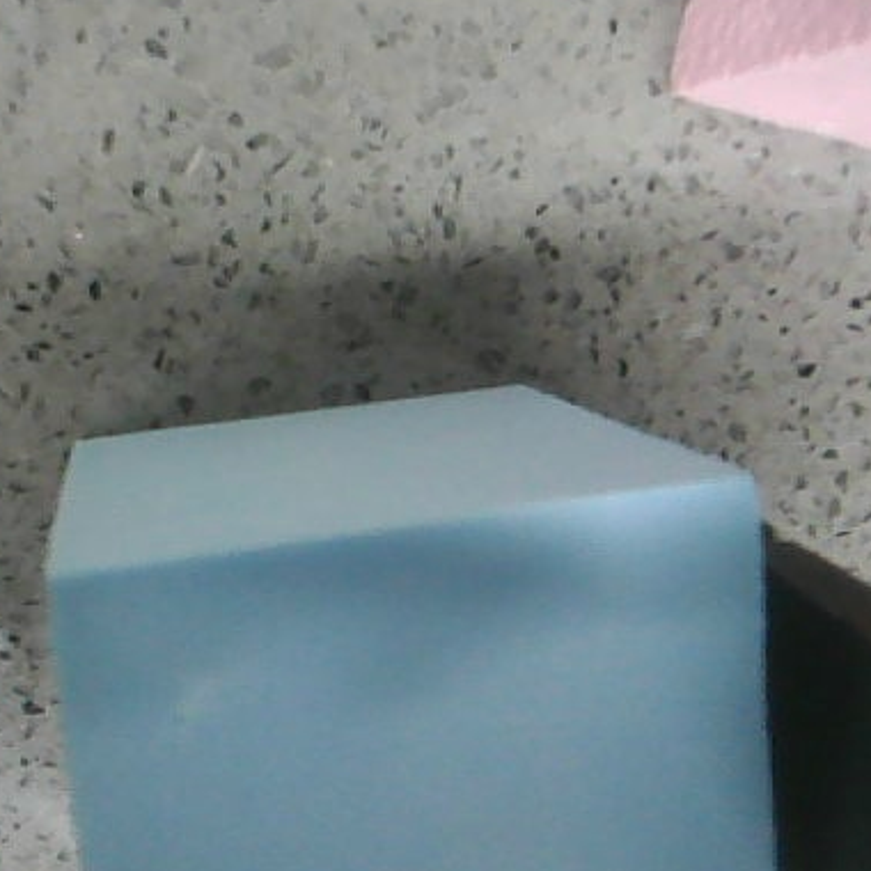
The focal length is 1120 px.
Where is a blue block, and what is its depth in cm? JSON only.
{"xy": [411, 663], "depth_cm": 9.4}
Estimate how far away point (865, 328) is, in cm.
16.5
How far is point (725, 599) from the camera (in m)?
0.10
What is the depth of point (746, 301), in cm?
16.1
